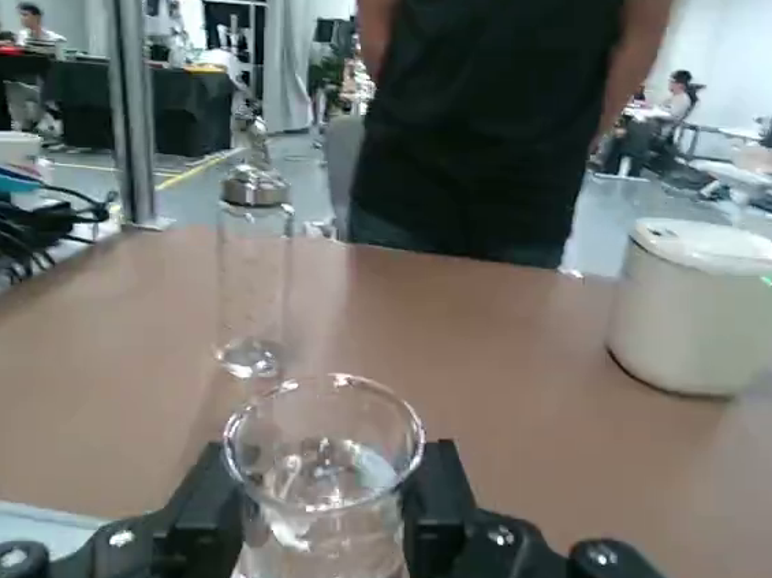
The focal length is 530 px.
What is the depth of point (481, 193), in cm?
78.3
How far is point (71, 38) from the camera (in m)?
5.974
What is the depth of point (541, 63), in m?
0.694
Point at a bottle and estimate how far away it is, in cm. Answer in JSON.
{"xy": [256, 213], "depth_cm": 40.4}
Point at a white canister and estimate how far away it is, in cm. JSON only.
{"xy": [705, 297], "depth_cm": 44.6}
